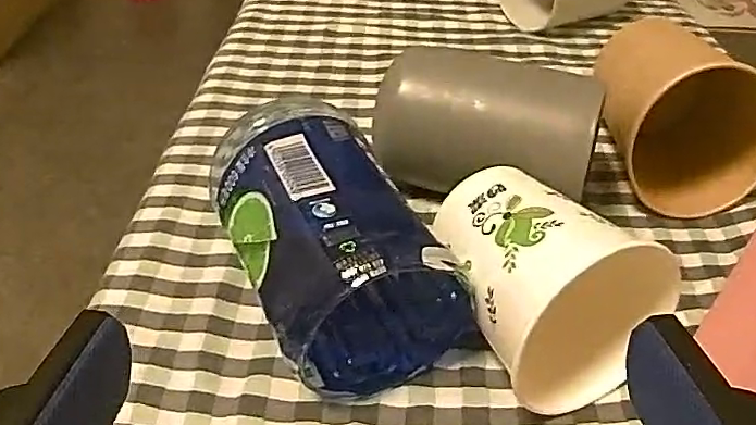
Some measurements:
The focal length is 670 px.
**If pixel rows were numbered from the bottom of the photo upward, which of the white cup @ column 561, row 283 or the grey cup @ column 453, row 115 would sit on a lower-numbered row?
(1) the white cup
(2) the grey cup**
1

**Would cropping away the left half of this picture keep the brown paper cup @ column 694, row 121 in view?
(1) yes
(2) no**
1

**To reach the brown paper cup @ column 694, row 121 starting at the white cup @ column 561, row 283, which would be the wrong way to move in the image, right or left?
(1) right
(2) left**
2

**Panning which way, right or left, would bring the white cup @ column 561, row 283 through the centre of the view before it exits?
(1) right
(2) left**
1

